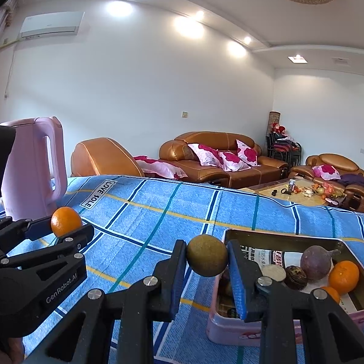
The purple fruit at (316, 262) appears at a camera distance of 17.5cm.
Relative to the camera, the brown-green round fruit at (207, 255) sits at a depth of 10.2cm.
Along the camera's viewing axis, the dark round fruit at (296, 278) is 17.0cm out.
